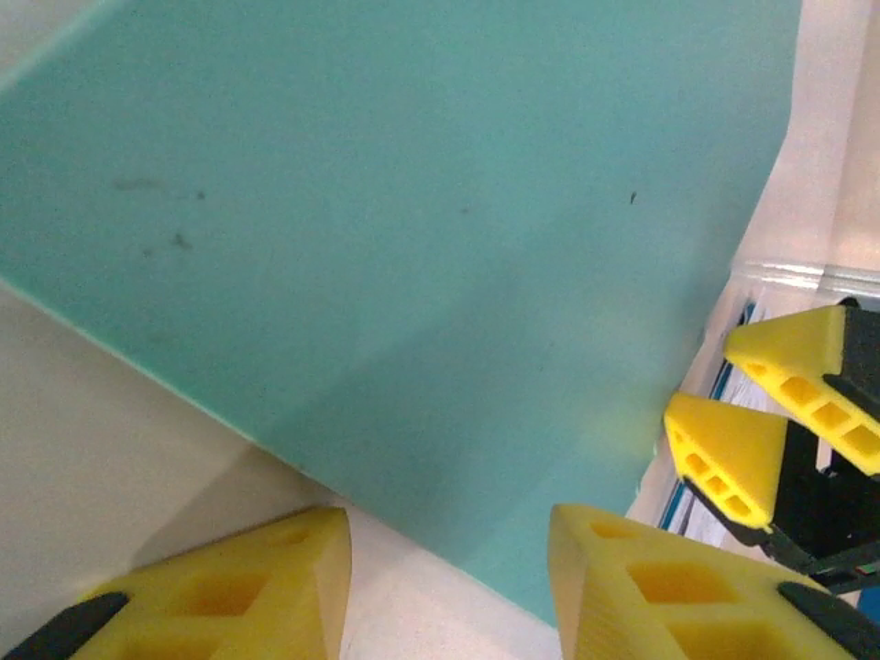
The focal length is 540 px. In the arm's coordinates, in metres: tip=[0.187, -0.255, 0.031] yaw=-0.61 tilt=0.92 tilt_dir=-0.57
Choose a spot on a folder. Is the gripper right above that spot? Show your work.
Folder: pixel (387, 248)
Going straight down, the gripper lands at: (391, 498)
Offset right in the image ≈ 0.002 m
Offset up in the image ≈ 0.048 m
Image right, in the arm's axes = (cos(yaw), sin(yaw)) = (cos(-0.61), sin(-0.61)) = (0.820, -0.573)
Image up, in the arm's axes = (-sin(yaw), cos(yaw)) = (0.573, 0.820)
Move = offset right × image right + offset up × image up = 0.002 × (0.820, -0.573) + 0.048 × (0.573, 0.820) = (0.029, 0.038) m
Goal = tip + move = (0.187, -0.255) + (0.029, 0.038) = (0.216, -0.217) m
Distance to move = √(0.029² + 0.038²) = 0.048 m
Lined up (within 0.02 m)? 0.048 ≥ 0.02, so no
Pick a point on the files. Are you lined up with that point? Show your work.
Files: pixel (670, 499)
Going straight down, the gripper lands at: (391, 498)
Offset right in the image ≈ 0.209 m
Offset up in the image ≈ -0.143 m
Image right, in the arm's axes = (cos(yaw), sin(yaw)) = (cos(-0.61), sin(-0.61)) = (0.820, -0.573)
Image up, in the arm's axes = (-sin(yaw), cos(yaw)) = (0.573, 0.820)
Move = offset right × image right + offset up × image up = 0.209 × (0.820, -0.573) + (-0.143) × (0.573, 0.820) = (0.089, -0.237) m
Goal = tip + move = (0.187, -0.255) + (0.089, -0.237) = (0.276, -0.492) m
Distance to move = √(0.089² + (-0.237)²) = 0.253 m
Lined up (within 0.02 m)? 0.253 ≥ 0.02, so no
